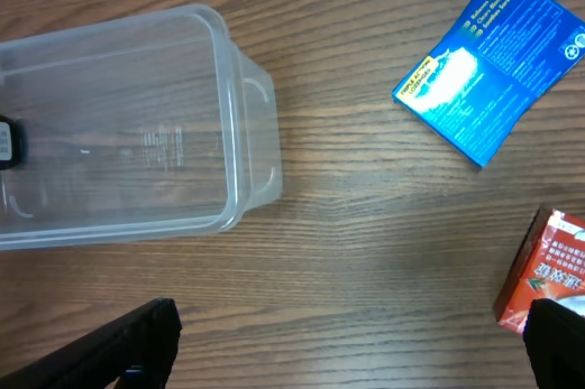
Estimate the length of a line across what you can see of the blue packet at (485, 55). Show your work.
Physical size ~ 7.3 cm
Edges: (451, 27), (537, 99)
Apparent size = sqrt((537 - 451)**2 + (99 - 27)**2) = 112 px
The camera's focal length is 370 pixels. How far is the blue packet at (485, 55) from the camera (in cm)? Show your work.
Depth = focal length * physical size / apparent size = 370 * 7.3 / 112 = 24.1 cm
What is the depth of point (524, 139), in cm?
26.5
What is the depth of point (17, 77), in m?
0.356
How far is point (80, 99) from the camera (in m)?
0.341
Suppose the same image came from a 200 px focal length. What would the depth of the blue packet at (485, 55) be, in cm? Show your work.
Depth = focal length * physical size / apparent size = 200 * 7.3 / 112 = 13.0 cm
